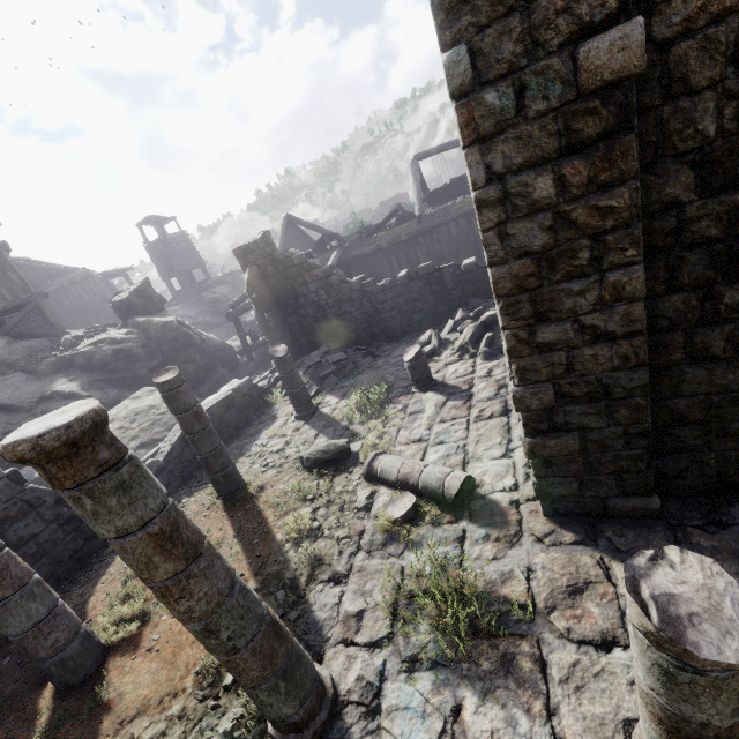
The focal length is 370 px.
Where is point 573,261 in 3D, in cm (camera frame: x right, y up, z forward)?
(191, 101, 346)

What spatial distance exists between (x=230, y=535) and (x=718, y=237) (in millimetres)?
8156

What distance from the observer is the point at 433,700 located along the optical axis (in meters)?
3.71

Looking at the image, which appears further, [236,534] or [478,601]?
[236,534]

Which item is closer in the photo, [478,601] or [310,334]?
[478,601]

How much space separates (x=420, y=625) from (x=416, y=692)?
58 centimetres

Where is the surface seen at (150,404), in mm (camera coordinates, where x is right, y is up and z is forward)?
(-7786, -1253, 13148)

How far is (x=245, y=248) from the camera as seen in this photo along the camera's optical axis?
15.0m

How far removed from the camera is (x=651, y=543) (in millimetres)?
4332

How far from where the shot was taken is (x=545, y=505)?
197 inches

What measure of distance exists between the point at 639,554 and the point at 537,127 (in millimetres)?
3207

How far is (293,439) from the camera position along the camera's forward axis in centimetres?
1020

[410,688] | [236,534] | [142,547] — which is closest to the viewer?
[142,547]

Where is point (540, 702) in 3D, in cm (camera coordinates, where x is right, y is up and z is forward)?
(158, -307, 341)

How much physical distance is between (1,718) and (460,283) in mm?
14237

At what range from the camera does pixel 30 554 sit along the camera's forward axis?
6.81 metres

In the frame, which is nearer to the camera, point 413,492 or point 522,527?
point 522,527

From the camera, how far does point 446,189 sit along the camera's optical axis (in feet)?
80.0

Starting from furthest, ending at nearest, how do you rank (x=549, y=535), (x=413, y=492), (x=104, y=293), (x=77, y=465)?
(x=104, y=293)
(x=413, y=492)
(x=549, y=535)
(x=77, y=465)

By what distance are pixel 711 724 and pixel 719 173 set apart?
3.94 m

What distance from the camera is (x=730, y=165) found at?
3.11m

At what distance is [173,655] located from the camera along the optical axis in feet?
16.5

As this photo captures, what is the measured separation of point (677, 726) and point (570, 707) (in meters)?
1.51
